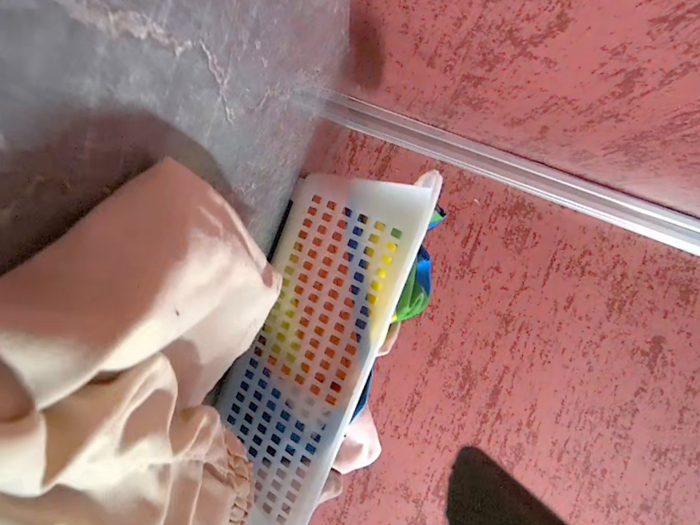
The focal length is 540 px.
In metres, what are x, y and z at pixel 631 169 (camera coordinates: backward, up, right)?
(-0.682, 0.100, 0.282)

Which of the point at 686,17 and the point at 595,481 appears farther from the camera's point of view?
the point at 595,481

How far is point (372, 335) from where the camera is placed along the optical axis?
45.0 centimetres

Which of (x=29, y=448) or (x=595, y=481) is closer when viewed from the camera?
(x=29, y=448)

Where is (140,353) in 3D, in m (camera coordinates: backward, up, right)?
(-0.114, -0.019, -0.046)

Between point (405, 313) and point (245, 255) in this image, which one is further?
point (405, 313)

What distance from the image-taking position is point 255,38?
0.20m

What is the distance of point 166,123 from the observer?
147 millimetres

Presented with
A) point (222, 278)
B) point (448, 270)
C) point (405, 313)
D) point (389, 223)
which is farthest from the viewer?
point (448, 270)

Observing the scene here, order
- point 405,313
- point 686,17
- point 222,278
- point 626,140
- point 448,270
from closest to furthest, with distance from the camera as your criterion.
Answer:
point 222,278
point 686,17
point 405,313
point 626,140
point 448,270

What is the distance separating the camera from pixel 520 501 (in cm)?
9.5

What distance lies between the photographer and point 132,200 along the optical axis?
12.5cm

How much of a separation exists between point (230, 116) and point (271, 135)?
0.310 feet

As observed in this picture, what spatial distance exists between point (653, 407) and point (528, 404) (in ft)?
0.44

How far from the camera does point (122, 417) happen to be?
113 mm

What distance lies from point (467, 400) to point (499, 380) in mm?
48

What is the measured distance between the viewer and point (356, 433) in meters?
0.50

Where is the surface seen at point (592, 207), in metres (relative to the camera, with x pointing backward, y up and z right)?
(-0.813, 0.075, 0.291)

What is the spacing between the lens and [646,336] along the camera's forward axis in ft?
2.73

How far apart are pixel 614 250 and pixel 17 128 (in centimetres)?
83.6

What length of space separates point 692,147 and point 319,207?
31.5 centimetres

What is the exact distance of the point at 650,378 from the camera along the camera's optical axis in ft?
2.73

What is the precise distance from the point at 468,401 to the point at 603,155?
0.34 metres
